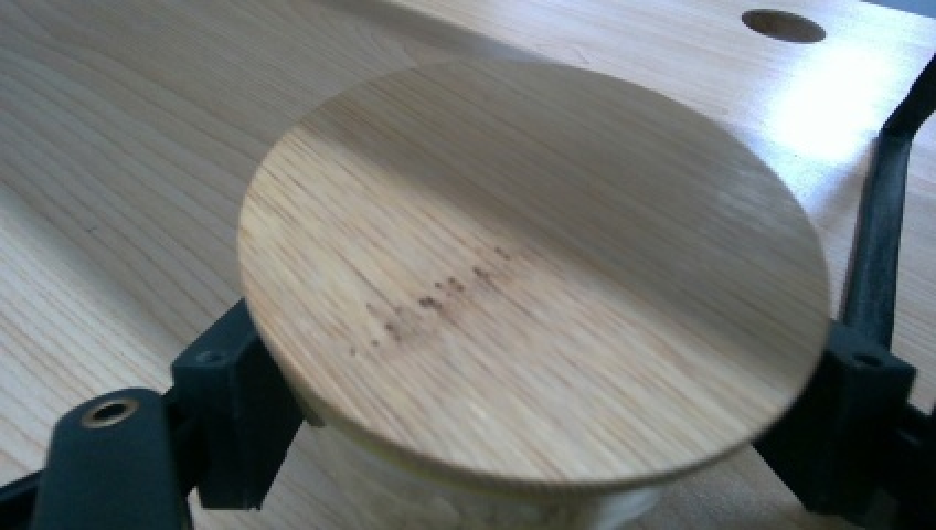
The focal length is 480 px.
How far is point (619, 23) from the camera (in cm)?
29.2
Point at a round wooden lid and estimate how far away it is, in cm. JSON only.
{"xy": [535, 266], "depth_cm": 5.1}
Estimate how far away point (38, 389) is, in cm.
12.4
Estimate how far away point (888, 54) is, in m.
0.283
